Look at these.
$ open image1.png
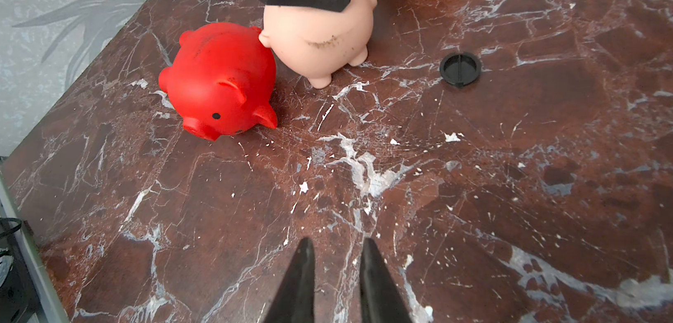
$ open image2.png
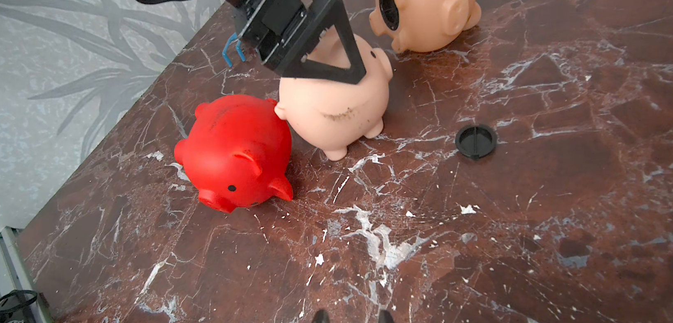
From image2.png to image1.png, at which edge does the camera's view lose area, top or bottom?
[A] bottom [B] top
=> B
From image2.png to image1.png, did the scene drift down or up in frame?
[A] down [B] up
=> B
